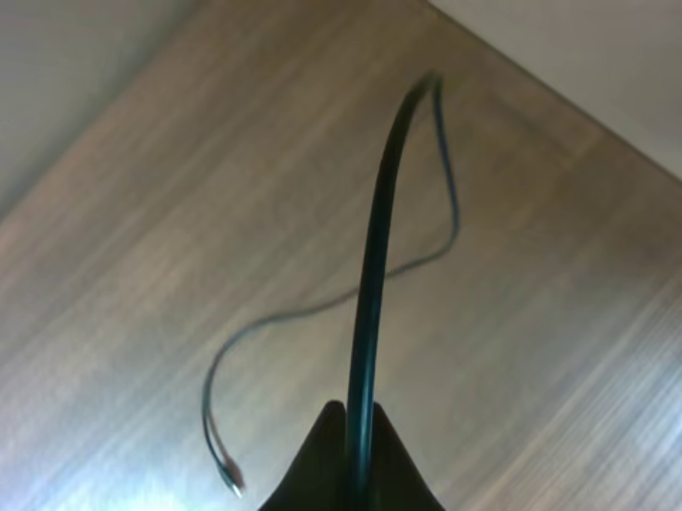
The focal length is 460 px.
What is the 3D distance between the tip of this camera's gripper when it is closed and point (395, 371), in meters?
0.306

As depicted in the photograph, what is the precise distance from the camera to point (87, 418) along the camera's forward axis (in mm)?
428

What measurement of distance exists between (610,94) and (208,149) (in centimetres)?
35.7

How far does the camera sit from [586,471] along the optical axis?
0.356 meters

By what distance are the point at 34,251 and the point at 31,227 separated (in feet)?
0.083

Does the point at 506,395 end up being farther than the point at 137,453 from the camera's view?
No

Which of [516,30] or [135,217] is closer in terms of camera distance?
[516,30]

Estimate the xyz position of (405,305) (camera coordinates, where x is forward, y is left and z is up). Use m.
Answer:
(0.397, -0.056, -0.043)

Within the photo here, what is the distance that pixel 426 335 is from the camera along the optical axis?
1.282 ft

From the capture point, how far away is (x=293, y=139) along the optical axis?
436 mm

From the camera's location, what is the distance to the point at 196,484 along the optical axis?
0.403 m

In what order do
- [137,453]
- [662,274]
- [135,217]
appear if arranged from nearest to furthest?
[662,274], [137,453], [135,217]

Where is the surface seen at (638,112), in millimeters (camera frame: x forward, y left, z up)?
(357, -238, 114)

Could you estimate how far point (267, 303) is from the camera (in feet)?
1.368

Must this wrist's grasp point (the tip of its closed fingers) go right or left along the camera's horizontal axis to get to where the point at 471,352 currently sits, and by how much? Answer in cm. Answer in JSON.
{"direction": "right", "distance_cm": 10.7}

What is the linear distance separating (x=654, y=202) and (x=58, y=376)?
556 millimetres

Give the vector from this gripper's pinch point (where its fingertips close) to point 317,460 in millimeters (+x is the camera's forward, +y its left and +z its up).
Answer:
(-27, 6, 5)

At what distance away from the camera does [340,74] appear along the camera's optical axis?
0.438 metres

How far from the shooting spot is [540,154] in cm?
39.8

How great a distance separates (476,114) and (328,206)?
158mm

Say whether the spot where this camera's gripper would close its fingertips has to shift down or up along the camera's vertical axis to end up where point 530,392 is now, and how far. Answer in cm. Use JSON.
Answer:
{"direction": "down", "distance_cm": 7.7}

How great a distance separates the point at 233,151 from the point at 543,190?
0.938ft

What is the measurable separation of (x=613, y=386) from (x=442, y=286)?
0.157 m

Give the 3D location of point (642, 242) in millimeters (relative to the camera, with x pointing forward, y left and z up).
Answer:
(374, -252, 11)

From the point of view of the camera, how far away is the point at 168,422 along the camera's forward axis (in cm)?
41.5

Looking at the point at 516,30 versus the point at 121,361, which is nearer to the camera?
the point at 516,30

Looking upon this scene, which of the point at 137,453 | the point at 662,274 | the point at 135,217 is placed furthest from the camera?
the point at 135,217
